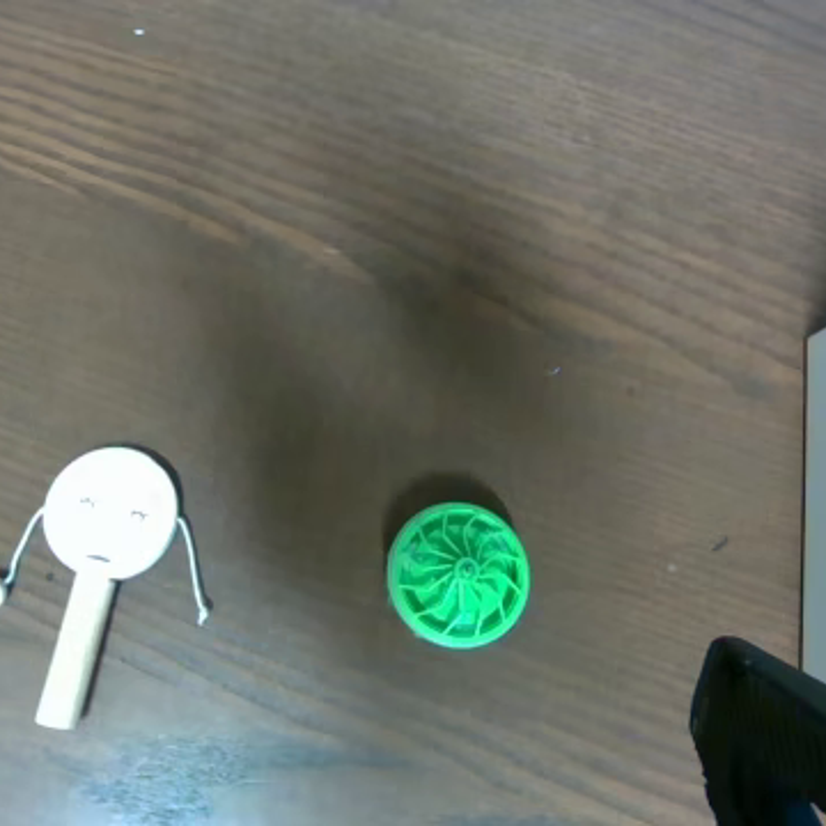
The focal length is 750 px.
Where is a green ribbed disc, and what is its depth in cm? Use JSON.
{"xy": [457, 581], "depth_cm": 26.5}
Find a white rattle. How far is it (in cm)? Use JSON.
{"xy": [111, 517], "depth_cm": 28.3}
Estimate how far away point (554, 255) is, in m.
0.335
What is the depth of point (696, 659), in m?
0.289
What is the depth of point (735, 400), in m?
0.320
